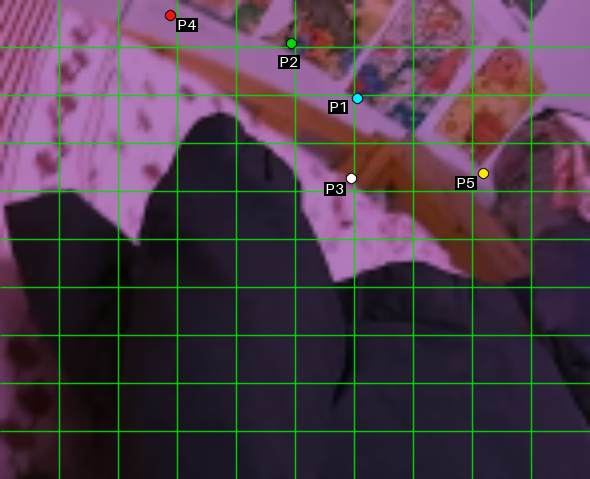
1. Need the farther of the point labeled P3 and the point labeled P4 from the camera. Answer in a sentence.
The point labeled P3 is the more distant one.
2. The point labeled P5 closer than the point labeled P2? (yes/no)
No
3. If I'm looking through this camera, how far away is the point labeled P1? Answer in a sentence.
I'd say 121 cm.
